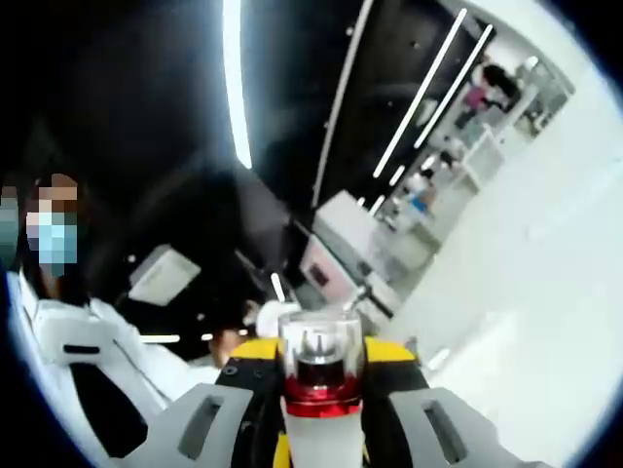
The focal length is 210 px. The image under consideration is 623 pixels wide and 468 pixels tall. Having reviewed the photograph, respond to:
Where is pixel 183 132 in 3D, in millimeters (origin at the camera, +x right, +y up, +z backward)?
(-1370, 1090, -1449)

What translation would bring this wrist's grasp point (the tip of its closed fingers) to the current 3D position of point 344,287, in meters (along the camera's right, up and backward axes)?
(0.062, -0.101, -0.608)

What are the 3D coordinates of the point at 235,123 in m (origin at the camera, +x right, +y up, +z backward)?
(-0.767, 1.040, -1.444)

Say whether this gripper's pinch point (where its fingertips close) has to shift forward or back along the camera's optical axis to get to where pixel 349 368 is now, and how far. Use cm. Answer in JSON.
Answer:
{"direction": "back", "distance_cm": 5.0}

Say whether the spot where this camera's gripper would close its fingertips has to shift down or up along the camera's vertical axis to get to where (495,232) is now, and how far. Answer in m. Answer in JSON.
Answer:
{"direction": "up", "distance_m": 0.084}

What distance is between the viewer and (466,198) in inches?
77.67

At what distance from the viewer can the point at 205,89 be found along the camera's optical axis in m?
1.267

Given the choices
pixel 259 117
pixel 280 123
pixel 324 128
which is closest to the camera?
pixel 259 117

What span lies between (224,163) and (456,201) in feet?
9.106

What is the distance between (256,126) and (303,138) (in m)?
0.813

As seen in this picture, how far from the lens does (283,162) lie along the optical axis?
2.810 metres

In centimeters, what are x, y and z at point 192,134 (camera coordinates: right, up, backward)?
(-131.2, 109.4, -153.4)

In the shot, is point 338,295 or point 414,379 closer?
point 414,379

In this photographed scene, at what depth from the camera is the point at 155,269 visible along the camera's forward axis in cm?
191.0

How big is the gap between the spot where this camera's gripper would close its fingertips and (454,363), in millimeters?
188

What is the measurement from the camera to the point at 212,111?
150.6 cm

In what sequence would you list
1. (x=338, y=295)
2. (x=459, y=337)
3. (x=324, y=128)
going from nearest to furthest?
(x=459, y=337) < (x=338, y=295) < (x=324, y=128)

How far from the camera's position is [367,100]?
2801 millimetres

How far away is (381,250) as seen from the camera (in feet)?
11.897

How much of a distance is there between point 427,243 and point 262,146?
2794 millimetres

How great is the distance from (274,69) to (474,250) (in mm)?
2438

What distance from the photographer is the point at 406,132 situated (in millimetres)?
3624

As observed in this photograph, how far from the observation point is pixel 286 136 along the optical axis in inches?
98.05

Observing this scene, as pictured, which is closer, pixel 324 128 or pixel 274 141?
pixel 274 141

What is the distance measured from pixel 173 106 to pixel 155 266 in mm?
1824

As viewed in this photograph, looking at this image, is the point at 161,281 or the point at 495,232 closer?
the point at 495,232

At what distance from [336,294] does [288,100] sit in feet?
7.717
